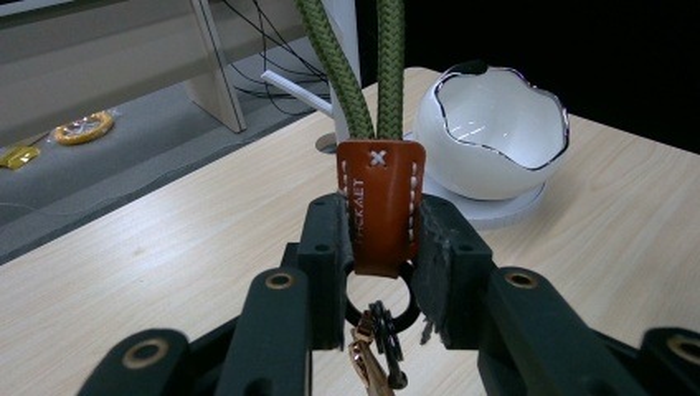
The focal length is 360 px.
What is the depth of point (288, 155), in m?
0.467
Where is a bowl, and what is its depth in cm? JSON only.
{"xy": [492, 121], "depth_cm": 37.7}
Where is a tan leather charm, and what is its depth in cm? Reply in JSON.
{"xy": [380, 164], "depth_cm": 8.8}
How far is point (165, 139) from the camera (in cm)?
213.7
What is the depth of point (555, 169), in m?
0.303
